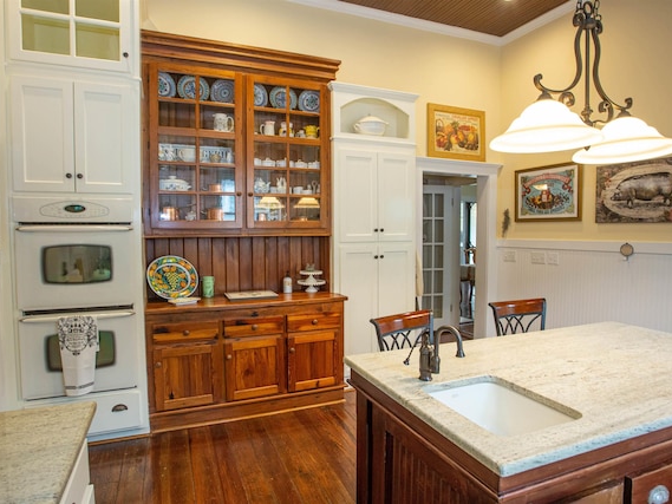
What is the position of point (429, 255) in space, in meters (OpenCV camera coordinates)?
(1.21, 0.05, 5.17)

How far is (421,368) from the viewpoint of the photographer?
145 cm

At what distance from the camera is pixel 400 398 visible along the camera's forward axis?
51.5 inches

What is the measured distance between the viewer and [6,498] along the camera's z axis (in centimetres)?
82

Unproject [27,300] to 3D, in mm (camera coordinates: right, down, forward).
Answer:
(-1860, 292, 2409)

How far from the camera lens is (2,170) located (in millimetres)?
2304

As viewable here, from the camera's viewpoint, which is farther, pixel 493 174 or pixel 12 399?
pixel 493 174

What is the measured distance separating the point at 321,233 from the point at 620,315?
257 centimetres

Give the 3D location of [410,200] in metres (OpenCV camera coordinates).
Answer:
(0.69, -0.48, 3.71)

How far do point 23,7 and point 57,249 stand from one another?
4.75ft

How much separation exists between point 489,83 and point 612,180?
5.79 ft

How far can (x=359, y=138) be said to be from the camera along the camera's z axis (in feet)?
11.4

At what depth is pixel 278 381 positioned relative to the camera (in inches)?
120

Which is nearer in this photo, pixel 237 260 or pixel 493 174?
pixel 237 260

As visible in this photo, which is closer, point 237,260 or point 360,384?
point 360,384

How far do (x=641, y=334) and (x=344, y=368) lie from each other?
211 cm

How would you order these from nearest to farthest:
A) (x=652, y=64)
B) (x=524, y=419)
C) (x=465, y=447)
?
(x=465, y=447), (x=524, y=419), (x=652, y=64)

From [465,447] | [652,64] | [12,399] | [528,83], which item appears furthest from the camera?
[528,83]

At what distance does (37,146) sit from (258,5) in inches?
84.1

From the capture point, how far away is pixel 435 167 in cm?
409

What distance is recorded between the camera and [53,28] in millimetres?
2471

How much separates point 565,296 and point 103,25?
4.29m

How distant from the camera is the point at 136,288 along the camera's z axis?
2.62 meters
